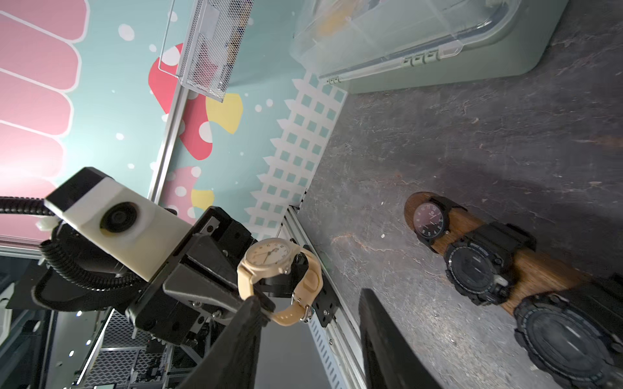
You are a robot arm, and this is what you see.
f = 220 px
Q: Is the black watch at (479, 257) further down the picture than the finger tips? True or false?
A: False.
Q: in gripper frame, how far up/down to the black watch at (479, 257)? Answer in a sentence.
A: The up/down offset of the black watch at (479, 257) from the tool axis, in the gripper's own frame, is 47 millimeters down.
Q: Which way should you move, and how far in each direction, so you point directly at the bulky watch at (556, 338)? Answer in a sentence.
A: The alignment correction needed for the bulky watch at (556, 338) in the gripper's frame is 172 millimeters right and 66 millimeters down.
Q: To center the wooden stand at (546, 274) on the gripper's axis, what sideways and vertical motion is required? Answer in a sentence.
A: Aligning the claw with the wooden stand at (546, 274) in gripper coordinates takes 180 millimeters right and 40 millimeters down.
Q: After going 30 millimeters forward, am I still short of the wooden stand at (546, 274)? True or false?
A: True.
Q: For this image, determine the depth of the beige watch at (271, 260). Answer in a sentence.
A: From the viewpoint of this photo, the beige watch at (271, 260) is 143 millimeters away.
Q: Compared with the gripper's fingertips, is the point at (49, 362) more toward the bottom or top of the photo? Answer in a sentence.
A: The point at (49, 362) is closer to the bottom edge than the gripper's fingertips.
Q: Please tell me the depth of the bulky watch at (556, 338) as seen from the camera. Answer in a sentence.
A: The camera is separated from the bulky watch at (556, 338) by 150 millimeters.
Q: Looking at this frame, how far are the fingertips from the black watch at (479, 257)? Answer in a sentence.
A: From the end effector fingertips to the black watch at (479, 257) it is 178 millimeters.
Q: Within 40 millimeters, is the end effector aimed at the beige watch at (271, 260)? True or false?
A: True.
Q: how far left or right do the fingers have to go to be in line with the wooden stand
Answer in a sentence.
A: The side-to-side move that centers the gripper on the wooden stand is 180 millimeters right.
